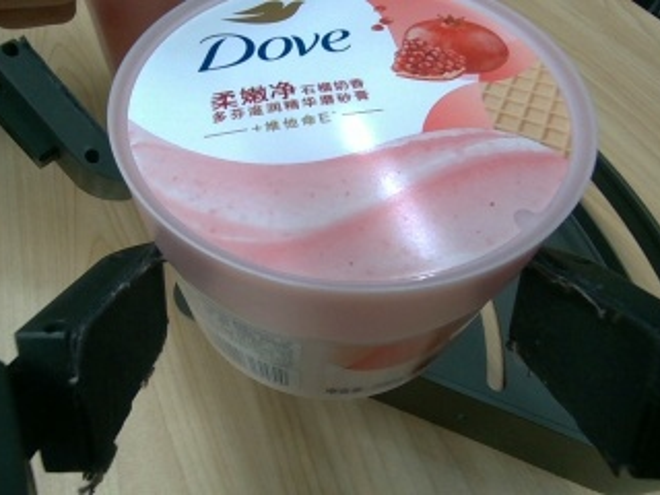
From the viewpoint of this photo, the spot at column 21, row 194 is 226 millimeters away.
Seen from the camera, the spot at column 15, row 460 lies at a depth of 43 millimeters.
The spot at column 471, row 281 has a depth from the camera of 64 millimeters.
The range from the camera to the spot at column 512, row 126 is 77 millimeters.
